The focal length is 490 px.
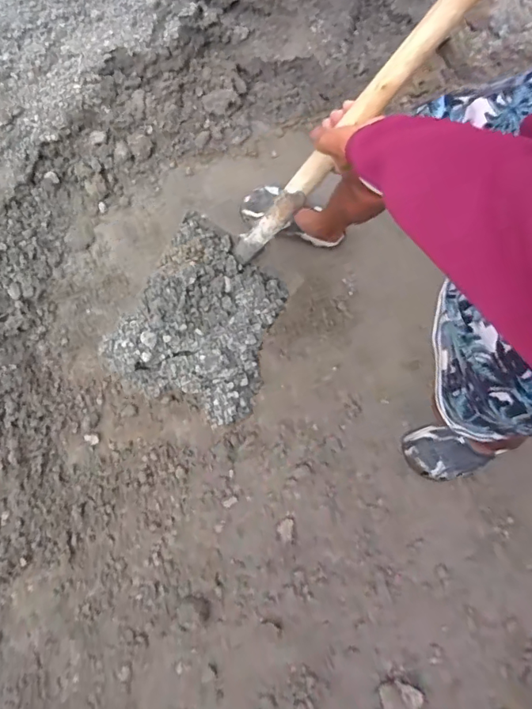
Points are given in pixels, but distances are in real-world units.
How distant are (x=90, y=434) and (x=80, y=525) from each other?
0.203m

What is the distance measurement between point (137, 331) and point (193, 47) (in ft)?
2.717

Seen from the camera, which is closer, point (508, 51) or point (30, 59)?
point (30, 59)

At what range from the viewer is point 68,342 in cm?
124.5

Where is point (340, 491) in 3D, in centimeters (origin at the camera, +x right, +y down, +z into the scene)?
(16.6, 29.1, 128.5)

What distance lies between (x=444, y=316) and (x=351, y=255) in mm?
565

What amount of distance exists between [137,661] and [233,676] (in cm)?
21.6

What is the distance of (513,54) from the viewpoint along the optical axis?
1266 millimetres

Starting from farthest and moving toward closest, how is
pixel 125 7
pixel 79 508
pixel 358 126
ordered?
pixel 79 508, pixel 125 7, pixel 358 126

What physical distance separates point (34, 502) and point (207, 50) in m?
1.195

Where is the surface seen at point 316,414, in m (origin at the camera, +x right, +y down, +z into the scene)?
(0.116, 0.119, 1.281)

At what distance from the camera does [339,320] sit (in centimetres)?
127.6

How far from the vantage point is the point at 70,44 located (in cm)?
102.3

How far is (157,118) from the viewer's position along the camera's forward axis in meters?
1.130

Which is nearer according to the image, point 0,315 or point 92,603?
point 0,315

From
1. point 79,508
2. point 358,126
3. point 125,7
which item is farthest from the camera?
point 79,508

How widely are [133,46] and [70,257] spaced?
565 millimetres

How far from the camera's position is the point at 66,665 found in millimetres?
1287

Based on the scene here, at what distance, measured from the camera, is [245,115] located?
47.23 inches

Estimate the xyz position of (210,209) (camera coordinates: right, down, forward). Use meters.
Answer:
(-0.149, -0.393, 1.221)

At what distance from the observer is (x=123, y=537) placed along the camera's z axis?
1.272 m

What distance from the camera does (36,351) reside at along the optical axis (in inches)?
48.17
